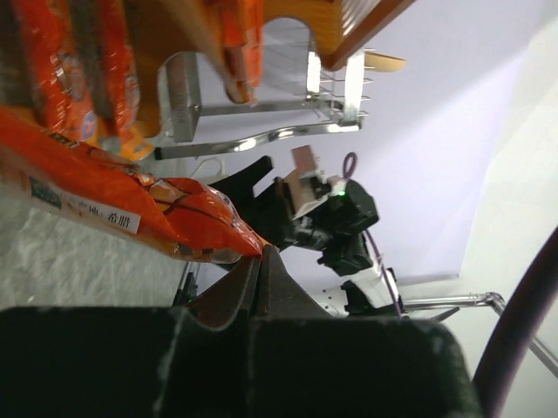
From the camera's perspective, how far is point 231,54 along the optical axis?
0.758 ft

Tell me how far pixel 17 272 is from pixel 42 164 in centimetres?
17.6

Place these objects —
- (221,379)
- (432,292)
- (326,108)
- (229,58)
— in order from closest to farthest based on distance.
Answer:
(221,379) < (229,58) < (326,108) < (432,292)

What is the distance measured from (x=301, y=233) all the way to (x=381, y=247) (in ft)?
2.457

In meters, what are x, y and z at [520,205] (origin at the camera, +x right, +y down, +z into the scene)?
(0.793, -0.017, 1.104)

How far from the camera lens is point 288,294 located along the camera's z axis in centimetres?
8.8

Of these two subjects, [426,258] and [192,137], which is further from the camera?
[426,258]

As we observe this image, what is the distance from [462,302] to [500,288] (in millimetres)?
285

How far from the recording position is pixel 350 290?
27.12 inches

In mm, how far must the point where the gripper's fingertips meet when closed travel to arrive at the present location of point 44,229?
225

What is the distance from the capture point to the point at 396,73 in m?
0.857

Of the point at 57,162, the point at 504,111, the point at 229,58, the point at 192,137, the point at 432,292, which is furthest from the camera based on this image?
the point at 432,292

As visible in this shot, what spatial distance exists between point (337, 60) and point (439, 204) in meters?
0.786

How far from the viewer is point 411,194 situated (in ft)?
3.443

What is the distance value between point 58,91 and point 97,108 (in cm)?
10.6

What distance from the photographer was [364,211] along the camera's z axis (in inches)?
17.24

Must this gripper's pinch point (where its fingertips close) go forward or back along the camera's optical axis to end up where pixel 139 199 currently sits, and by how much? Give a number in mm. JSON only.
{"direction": "back", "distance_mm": 25}

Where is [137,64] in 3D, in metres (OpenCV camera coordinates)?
(-0.189, -0.198, 0.455)

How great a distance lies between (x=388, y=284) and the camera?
24.59 inches

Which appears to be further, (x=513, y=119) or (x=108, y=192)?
(x=513, y=119)

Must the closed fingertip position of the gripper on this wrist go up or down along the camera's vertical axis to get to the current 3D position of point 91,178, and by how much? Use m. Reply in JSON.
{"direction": "up", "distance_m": 0.029}

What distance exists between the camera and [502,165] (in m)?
1.028

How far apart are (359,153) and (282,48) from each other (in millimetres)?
347

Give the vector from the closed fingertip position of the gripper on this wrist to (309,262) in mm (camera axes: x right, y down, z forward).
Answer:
(106, 143, 917)

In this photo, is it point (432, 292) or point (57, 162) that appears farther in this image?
point (432, 292)

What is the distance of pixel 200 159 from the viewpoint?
839 millimetres

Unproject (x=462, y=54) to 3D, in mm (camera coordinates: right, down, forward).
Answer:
(466, -396, 851)
